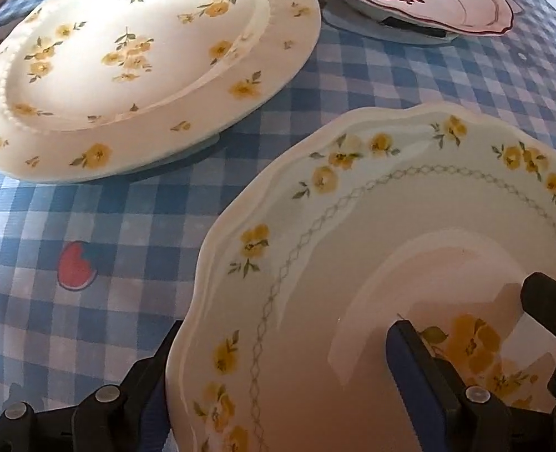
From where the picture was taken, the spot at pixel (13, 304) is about twelve centimetres away.
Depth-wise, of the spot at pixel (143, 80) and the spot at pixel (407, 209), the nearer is the spot at pixel (407, 209).
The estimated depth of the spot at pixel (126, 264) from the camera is thirteen centimetres.
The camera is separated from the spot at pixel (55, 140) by twelve centimetres.
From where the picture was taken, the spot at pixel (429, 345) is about twelve centimetres away.
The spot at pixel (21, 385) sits eleven centimetres from the camera.
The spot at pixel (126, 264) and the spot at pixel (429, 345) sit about thirteen centimetres from each other.
